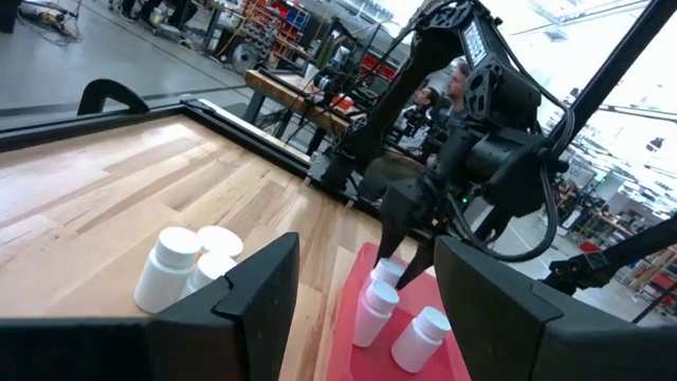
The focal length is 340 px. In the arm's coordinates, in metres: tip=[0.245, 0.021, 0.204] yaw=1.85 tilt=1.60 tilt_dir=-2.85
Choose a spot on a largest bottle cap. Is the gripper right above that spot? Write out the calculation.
Largest bottle cap: at (177, 245)
Where the gripper would land: below the picture
Error right in the picture ≈ -0.095 m
Error up in the picture ≈ 0.159 m
Picture right, in the arm's axes = (cos(yaw), sin(yaw)) = (cos(1.85), sin(1.85)) = (-0.276, 0.961)
Picture up, in the arm's axes = (-sin(yaw), cos(yaw)) = (-0.961, -0.276)
Move = error right × picture right + error up × picture up = -0.095 × (-0.276, 0.961) + 0.159 × (-0.961, -0.276) = (-0.127, -0.135) m
New position = tip + move = (0.245, 0.021) + (-0.127, -0.135) = (0.118, -0.114) m
Distance to move = √((-0.127)² + (-0.135)²) = 0.185 m
Lined up (within 0.02 m)? 0.185 ≥ 0.02, so no
